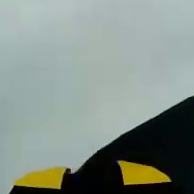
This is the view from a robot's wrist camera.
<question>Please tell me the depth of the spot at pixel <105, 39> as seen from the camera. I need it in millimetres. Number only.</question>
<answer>203</answer>
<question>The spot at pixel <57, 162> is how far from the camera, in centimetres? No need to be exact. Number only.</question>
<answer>16</answer>
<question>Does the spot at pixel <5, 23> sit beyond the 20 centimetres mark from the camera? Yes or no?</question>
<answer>Yes</answer>
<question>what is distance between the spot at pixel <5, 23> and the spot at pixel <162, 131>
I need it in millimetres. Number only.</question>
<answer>257</answer>
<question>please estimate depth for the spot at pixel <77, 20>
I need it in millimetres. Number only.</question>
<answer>228</answer>
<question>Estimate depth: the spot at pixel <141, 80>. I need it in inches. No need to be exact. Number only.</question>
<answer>7</answer>
